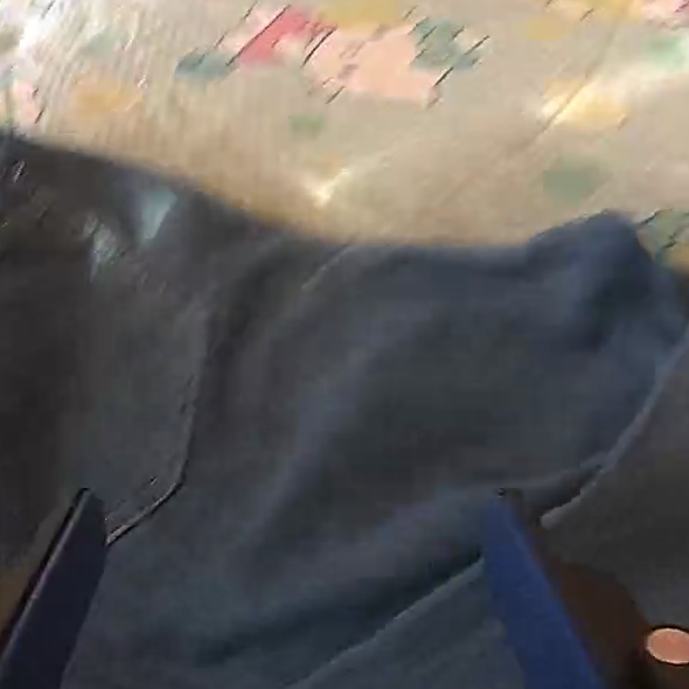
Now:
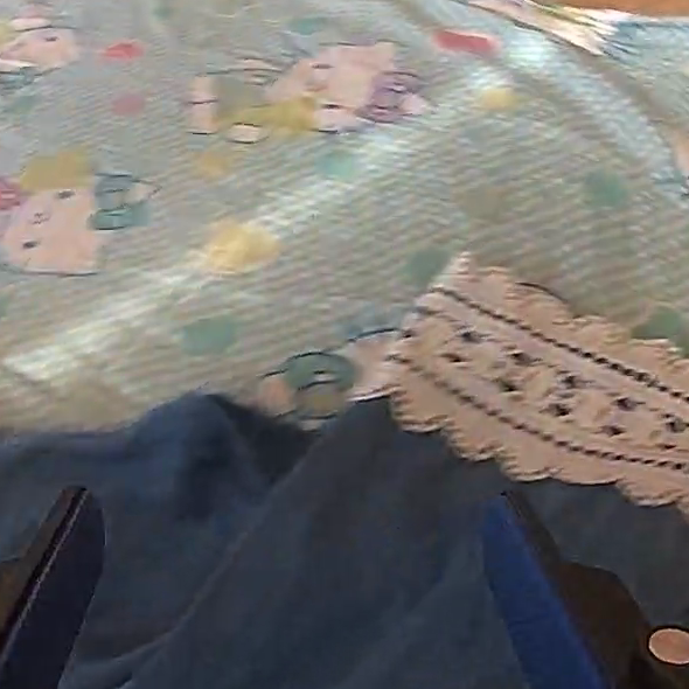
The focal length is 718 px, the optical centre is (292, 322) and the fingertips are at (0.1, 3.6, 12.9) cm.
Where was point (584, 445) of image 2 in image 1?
out of view
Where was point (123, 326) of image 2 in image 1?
[471, 158]
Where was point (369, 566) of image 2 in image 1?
out of view
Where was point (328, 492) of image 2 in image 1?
out of view
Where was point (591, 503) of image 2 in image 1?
out of view
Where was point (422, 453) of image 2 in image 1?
out of view
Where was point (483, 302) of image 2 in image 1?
out of view
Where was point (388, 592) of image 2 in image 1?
out of view
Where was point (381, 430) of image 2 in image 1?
out of view
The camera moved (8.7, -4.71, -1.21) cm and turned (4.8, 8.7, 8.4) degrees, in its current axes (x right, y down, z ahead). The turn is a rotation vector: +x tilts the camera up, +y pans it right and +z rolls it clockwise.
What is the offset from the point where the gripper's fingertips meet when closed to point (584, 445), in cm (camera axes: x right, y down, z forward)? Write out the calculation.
Same point in image 1: out of view, so can't triangulate
Estimated depth ≈ 21.6 cm
Right of the camera ≈ 9.4 cm
Down from the camera ≈ 4.0 cm
From the fingertips = (right, down, depth) - fingertips = (9.4, 4.0, 21.6) - (0.1, 3.6, 12.9) = (9.3, 0.4, 8.7) cm
Between the fingers? no
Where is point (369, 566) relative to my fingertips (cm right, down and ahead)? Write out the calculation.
Same point in image 1: out of view, so can't triangulate
Estimated depth ≈ 18.4 cm
Right of the camera ≈ 2.1 cm
Down from the camera ≈ 6.6 cm
From the fingertips = (right, down, depth) - fingertips = (2.1, 6.6, 18.4) - (0.1, 3.6, 12.9) = (2.0, 3.0, 5.5) cm
Between the fingers? no
